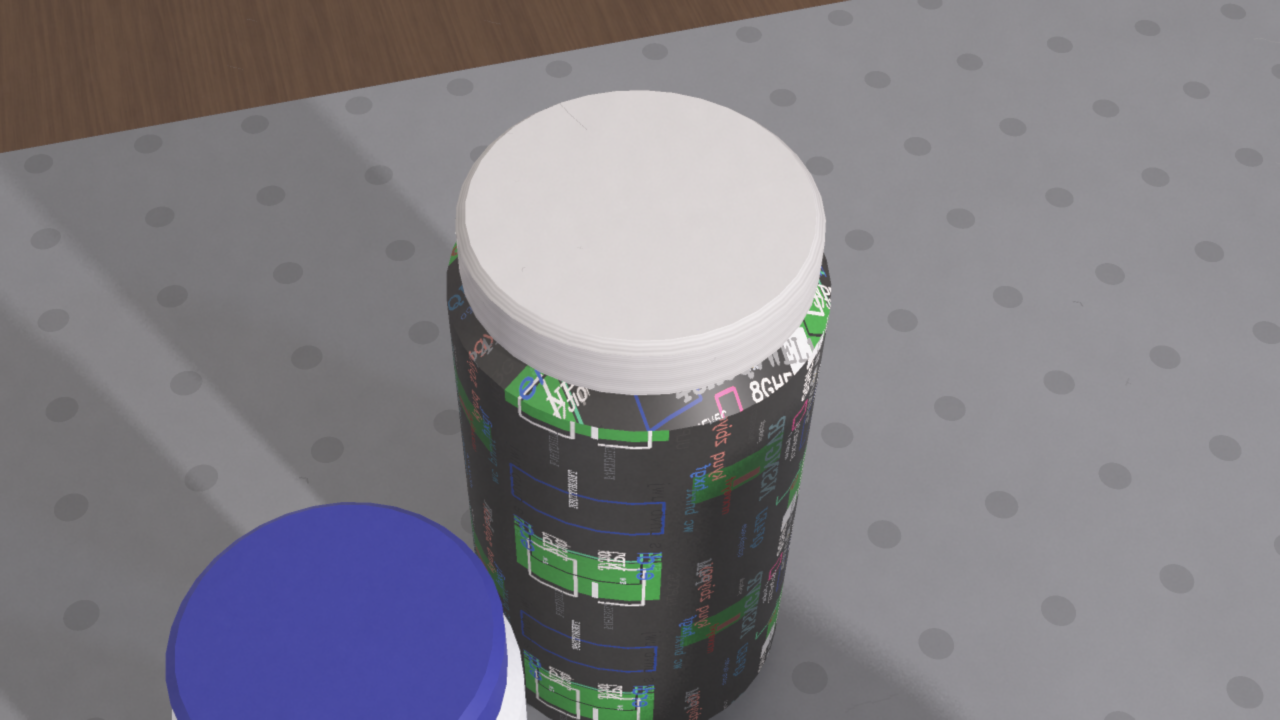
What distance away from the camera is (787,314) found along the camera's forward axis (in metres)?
0.29

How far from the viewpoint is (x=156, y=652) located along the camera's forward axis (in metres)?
0.41

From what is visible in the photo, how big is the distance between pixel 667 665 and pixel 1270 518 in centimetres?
18.9

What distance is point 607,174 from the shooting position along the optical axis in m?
0.31

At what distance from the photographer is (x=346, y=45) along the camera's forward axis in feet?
5.05

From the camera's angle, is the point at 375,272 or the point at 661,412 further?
the point at 375,272

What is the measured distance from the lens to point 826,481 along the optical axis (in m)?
0.45

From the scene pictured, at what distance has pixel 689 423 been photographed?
0.29 m

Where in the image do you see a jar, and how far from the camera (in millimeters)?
(637,394), 290 millimeters

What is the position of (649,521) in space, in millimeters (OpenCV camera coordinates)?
(2, 32, 317)

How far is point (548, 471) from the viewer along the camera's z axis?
311 mm

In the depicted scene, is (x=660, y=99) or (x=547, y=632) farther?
(x=547, y=632)

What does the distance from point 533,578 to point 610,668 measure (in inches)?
1.31

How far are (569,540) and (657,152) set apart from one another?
0.265 ft

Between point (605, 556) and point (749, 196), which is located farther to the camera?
point (605, 556)

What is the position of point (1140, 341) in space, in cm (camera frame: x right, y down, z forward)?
(15.2, -0.6, 48.4)

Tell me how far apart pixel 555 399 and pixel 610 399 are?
0.01m

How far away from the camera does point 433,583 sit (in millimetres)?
287
